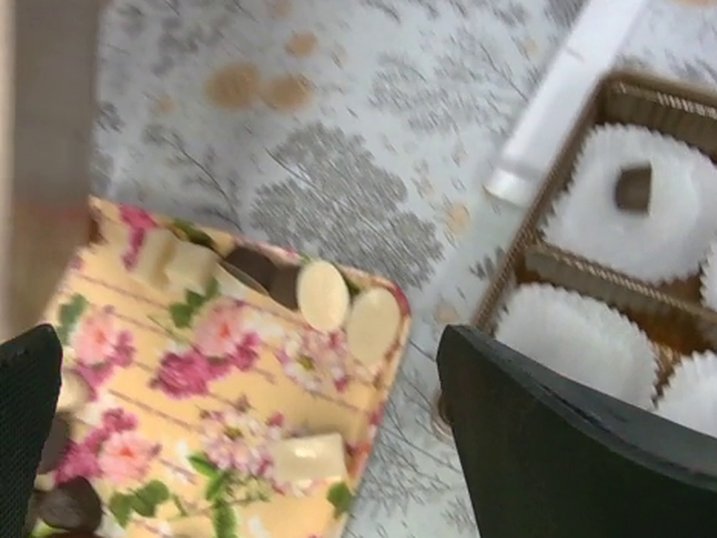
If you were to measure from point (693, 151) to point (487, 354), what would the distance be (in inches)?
11.18

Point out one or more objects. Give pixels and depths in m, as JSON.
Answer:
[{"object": "floral tray", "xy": [206, 397], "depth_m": 0.371}]

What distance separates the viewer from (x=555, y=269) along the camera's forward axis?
0.333m

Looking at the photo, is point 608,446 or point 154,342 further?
point 154,342

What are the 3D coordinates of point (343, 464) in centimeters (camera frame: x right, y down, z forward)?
(-0.9, 9.7, 33.5)

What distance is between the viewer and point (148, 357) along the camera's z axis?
38.4 centimetres

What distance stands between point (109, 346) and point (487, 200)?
24.0 cm

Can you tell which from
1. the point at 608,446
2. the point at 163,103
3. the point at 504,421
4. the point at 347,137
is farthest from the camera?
the point at 163,103

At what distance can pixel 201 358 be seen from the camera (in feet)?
1.243

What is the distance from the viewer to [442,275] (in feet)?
1.248

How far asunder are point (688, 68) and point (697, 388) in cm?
18.4

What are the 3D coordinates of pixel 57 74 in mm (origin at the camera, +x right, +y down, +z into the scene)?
(-103, -67, 213)

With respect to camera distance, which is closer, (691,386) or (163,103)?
(691,386)

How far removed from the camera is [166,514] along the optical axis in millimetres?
352

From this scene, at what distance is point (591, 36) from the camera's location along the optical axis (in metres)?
0.396

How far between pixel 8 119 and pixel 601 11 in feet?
1.115

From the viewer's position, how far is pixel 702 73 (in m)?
0.400

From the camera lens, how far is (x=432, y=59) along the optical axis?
429 millimetres
